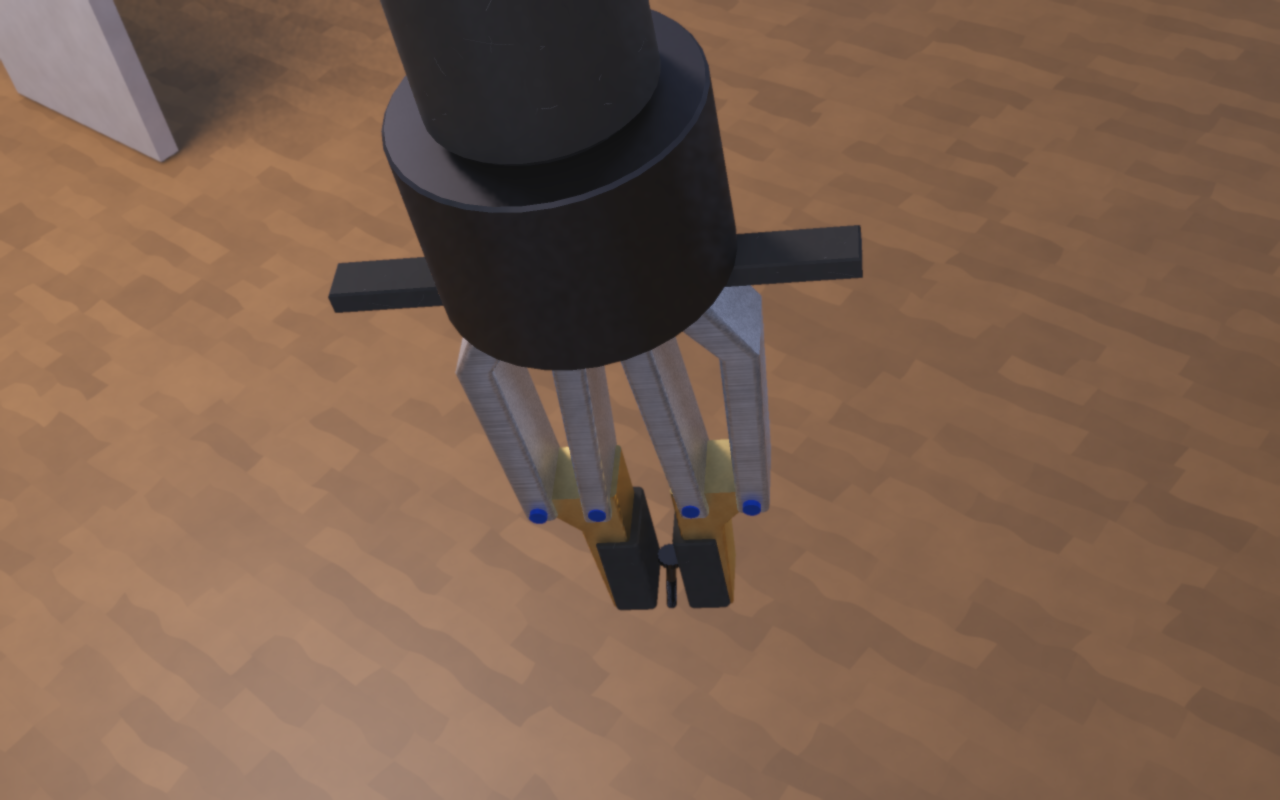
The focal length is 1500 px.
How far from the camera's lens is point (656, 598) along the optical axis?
0.41m

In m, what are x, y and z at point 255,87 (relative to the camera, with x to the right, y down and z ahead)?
(-0.563, -0.458, 2.205)

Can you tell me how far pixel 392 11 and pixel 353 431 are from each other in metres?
1.41

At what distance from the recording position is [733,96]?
2.00 m

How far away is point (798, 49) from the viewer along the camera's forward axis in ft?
6.74

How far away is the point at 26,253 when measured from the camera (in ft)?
6.51

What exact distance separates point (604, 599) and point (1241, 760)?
56.6 centimetres

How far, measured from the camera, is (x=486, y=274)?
284 mm

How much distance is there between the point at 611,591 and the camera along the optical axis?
402 mm

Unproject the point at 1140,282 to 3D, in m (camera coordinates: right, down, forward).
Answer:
(0.538, -0.126, 1.618)

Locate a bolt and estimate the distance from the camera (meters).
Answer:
[671, 566], 0.401 meters

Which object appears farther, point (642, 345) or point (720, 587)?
point (720, 587)

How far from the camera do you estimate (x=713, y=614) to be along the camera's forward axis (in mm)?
1386

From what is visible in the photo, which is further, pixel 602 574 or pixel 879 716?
pixel 879 716

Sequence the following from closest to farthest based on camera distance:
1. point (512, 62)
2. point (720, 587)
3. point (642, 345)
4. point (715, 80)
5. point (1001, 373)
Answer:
1. point (512, 62)
2. point (642, 345)
3. point (720, 587)
4. point (1001, 373)
5. point (715, 80)

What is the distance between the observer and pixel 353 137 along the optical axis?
2066mm

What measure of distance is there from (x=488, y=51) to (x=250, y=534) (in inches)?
53.71

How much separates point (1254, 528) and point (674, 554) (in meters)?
1.11
